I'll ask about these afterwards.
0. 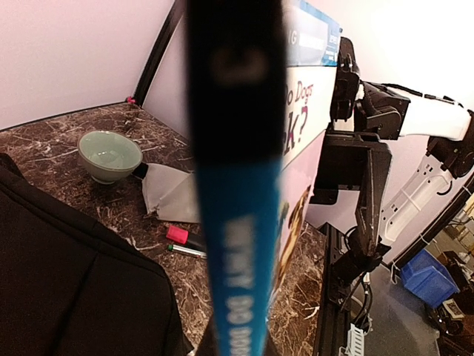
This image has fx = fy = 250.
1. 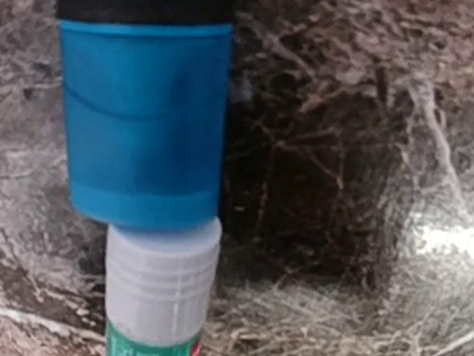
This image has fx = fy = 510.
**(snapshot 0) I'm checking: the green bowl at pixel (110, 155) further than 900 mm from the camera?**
Nope.

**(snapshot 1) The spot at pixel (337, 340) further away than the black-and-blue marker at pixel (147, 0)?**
Yep.

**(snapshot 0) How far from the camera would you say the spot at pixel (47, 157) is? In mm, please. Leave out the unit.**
387

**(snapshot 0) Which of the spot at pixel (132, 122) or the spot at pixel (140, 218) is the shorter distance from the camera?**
spot at pixel (140, 218)

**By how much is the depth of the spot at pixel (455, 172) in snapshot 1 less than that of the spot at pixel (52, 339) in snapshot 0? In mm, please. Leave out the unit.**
73

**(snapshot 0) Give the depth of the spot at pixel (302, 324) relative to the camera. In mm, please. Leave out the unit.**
74

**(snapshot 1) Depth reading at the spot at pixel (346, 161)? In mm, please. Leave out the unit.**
90

